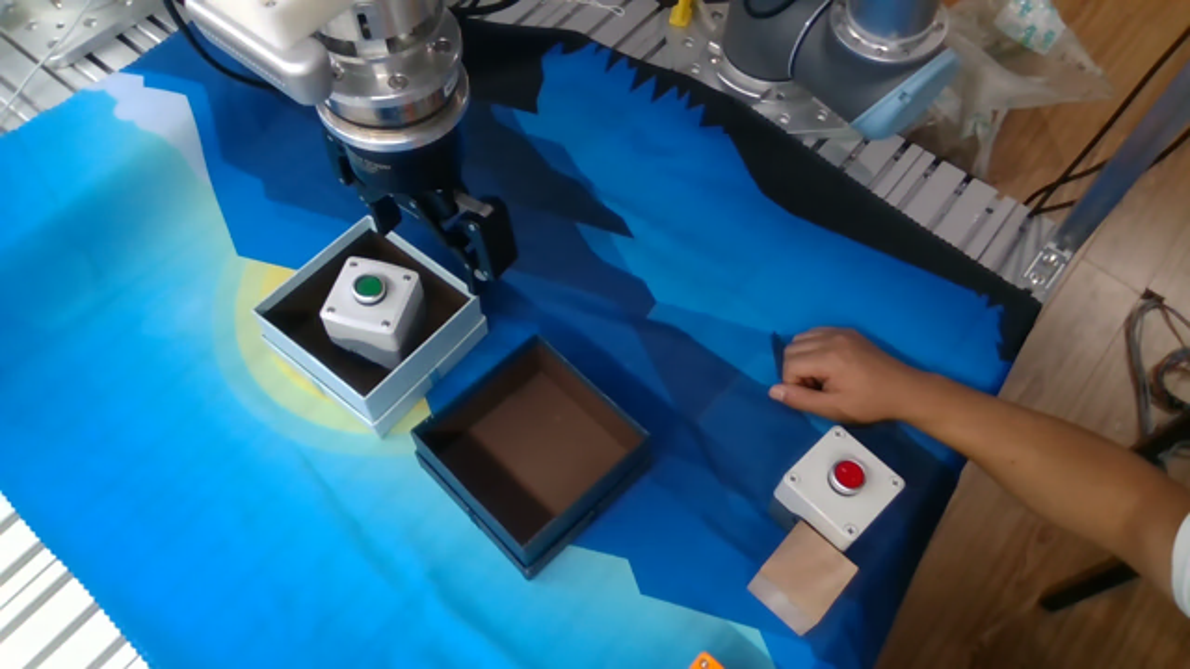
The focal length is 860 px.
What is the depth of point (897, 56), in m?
0.82
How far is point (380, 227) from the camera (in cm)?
64.2
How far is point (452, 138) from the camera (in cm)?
51.4
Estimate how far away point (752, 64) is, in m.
0.97
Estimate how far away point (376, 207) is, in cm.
62.4
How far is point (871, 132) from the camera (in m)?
0.89
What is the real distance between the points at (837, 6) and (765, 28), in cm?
9.3
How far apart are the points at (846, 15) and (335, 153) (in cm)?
51.9
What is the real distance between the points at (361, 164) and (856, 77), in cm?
55.0
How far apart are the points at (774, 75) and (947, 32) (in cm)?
20.2
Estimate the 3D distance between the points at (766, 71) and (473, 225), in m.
0.57
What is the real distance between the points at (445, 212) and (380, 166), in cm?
5.8
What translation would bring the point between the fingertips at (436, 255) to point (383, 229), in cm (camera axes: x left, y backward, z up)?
4.0, -0.4, 2.0
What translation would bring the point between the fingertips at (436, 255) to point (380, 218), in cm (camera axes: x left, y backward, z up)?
4.0, 0.7, 2.7
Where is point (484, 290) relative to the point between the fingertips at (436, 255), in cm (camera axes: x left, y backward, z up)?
-4.0, 2.9, -2.8
